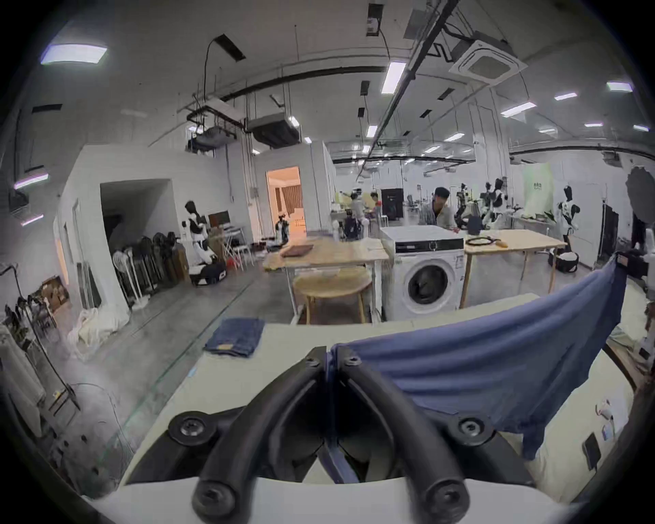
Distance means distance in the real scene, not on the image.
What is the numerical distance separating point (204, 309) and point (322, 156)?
537.5 cm

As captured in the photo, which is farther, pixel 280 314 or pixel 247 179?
pixel 247 179

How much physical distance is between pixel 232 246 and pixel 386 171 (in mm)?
6656

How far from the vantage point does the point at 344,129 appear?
25.032 feet

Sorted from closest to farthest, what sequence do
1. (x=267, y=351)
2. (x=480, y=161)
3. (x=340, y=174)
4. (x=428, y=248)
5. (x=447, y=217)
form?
(x=267, y=351)
(x=428, y=248)
(x=447, y=217)
(x=480, y=161)
(x=340, y=174)

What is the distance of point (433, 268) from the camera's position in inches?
53.47

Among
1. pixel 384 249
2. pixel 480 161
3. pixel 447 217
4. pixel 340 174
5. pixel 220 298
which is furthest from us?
pixel 340 174

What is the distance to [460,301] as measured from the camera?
1422 millimetres

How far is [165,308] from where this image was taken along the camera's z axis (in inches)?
93.17

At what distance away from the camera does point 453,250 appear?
49.81 inches

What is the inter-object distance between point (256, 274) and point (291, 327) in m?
2.827

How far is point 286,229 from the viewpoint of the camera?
356.1 centimetres

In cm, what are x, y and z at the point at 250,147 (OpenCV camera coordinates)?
(-249.5, -372.2, 526.3)

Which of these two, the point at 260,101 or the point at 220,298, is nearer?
the point at 220,298

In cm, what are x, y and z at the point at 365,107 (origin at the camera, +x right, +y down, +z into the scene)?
(161.8, -659.2, 645.7)

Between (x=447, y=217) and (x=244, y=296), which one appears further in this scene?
(x=244, y=296)

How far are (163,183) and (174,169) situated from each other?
0.422m

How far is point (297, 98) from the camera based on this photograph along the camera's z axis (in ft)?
17.309

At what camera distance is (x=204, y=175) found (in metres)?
4.350

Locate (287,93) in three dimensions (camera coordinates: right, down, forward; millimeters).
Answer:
(-1365, -5684, 4802)

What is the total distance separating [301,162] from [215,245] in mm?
3656

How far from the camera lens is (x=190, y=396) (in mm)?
495

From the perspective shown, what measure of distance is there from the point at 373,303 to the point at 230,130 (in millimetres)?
6063
